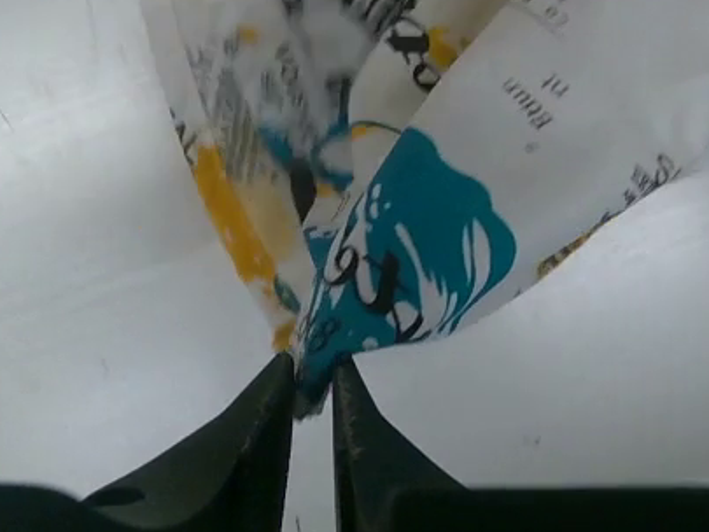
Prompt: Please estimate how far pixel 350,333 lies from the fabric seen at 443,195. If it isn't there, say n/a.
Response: 0.039 m

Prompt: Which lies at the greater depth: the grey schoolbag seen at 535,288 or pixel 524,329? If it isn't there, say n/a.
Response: n/a

